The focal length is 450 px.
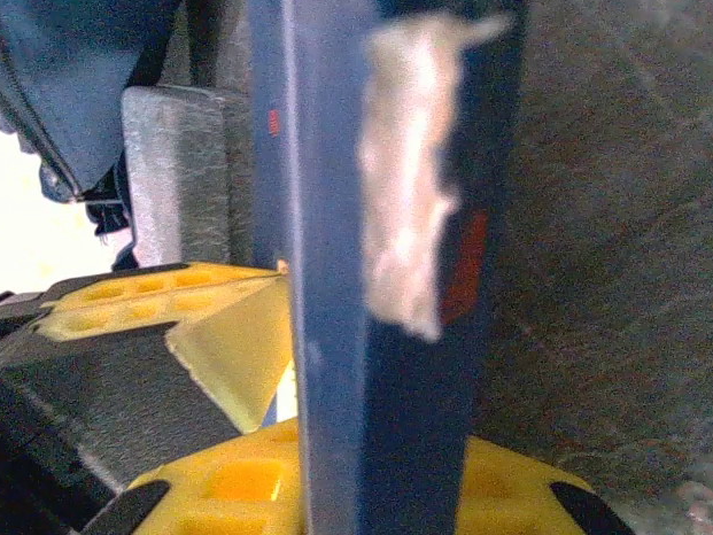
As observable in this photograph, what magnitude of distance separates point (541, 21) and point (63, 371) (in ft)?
0.37

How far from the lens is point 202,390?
103 mm

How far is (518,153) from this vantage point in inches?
3.14

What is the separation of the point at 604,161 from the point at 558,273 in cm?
2.0

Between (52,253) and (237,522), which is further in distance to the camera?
(52,253)

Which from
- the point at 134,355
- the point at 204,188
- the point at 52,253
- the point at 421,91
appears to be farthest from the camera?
the point at 52,253

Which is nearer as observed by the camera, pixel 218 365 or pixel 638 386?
pixel 638 386

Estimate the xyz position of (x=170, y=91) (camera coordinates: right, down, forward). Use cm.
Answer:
(-6.3, -6.0, 15.2)

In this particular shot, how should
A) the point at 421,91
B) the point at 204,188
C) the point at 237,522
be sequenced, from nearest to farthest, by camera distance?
1. the point at 421,91
2. the point at 237,522
3. the point at 204,188

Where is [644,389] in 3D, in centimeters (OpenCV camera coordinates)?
(4.6, 2.0, 7.1)

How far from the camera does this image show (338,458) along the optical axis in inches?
1.78

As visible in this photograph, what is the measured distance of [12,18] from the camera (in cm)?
15.0

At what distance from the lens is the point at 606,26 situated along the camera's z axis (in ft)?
0.21

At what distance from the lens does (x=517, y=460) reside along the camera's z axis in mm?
70

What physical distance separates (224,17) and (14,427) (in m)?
0.15

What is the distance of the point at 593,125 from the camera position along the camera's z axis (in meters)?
0.07

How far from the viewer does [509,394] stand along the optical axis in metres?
0.09

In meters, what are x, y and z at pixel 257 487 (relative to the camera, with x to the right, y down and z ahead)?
(-0.016, 0.035, 0.072)

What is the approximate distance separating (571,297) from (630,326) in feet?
0.03

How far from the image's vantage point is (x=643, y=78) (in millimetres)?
63

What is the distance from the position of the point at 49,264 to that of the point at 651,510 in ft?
2.66

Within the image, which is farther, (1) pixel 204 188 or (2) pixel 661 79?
(1) pixel 204 188

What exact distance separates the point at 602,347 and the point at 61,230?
0.82 m
